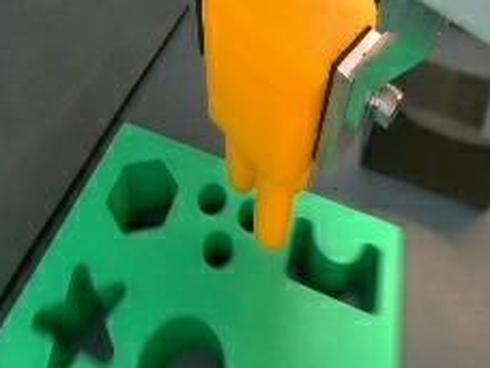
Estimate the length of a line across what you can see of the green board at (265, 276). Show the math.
Actual span ≈ 24.4 cm
Edges: (33, 276), (400, 276)
Apparent span = 400 - 33 = 367 px
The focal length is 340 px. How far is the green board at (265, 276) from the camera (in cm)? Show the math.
Depth = focal length × actual span / apparent span = 340 × 24.4 / 367 = 22.6 cm
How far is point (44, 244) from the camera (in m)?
0.28
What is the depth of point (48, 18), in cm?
30.1
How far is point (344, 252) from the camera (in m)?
0.23
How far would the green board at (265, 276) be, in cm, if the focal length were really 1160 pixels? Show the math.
Depth = focal length × actual span / apparent span = 1160 × 24.4 / 367 = 77.1 cm
